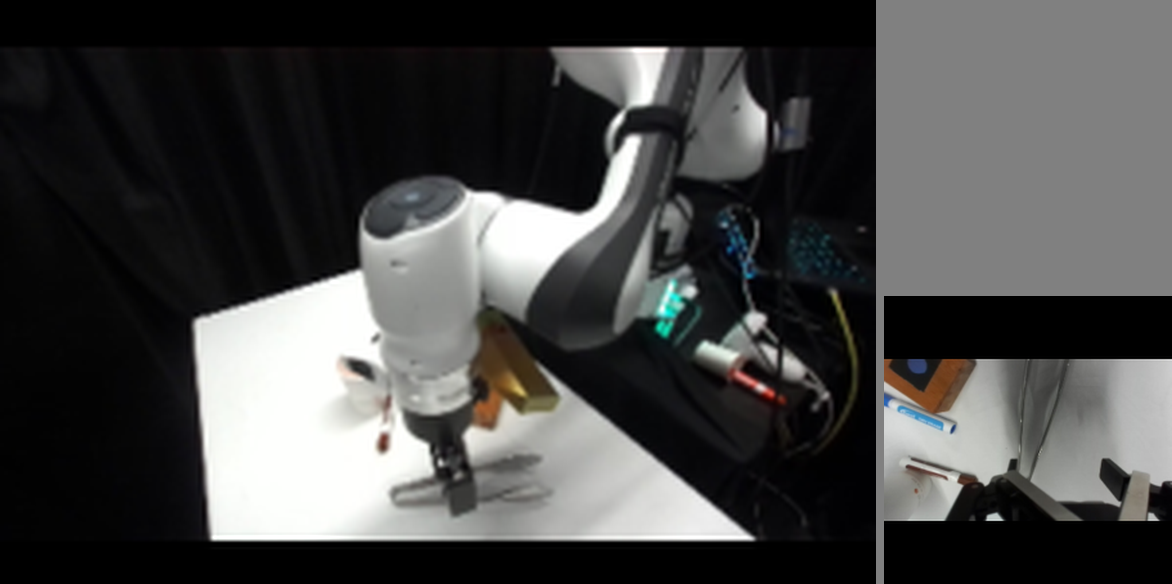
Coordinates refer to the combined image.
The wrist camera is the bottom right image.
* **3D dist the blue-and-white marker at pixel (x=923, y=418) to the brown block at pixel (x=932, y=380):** 6.4 cm
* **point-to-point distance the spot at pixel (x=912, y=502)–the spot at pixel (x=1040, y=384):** 24.7 cm
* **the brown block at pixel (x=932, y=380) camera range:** 19.1 cm
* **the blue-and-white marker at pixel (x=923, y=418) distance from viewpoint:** 22.5 cm
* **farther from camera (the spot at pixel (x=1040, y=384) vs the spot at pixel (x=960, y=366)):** The spot at pixel (x=1040, y=384)
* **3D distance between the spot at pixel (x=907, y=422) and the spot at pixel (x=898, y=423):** 1.5 cm
